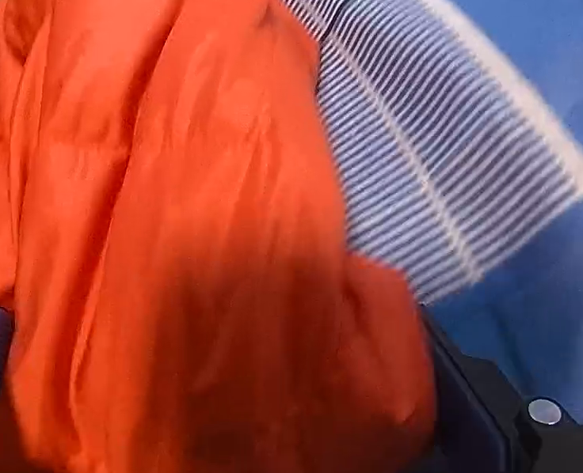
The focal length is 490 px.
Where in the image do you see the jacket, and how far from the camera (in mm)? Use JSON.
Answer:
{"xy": [127, 124], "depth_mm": 101}

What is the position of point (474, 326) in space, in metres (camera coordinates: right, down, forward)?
(0.046, 0.023, 0.113)

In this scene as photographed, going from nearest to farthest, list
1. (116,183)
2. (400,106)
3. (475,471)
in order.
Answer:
(475,471) < (116,183) < (400,106)

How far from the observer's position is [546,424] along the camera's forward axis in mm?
73

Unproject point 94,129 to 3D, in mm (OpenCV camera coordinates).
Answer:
(-43, -24, 100)

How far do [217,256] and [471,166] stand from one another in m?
0.074

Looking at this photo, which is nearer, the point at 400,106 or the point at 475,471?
the point at 475,471

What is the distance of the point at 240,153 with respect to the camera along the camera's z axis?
0.095 meters

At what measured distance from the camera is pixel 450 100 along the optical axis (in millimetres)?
132

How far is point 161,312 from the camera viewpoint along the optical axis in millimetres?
88

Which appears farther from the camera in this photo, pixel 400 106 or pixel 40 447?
pixel 400 106

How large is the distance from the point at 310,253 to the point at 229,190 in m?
0.020

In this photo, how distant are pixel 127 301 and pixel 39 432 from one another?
36mm

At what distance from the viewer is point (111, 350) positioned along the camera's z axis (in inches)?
3.52

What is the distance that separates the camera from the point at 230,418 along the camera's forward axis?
0.088 meters

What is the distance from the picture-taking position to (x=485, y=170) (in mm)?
121

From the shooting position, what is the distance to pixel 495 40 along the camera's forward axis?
12.7 cm

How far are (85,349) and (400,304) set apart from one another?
0.065m
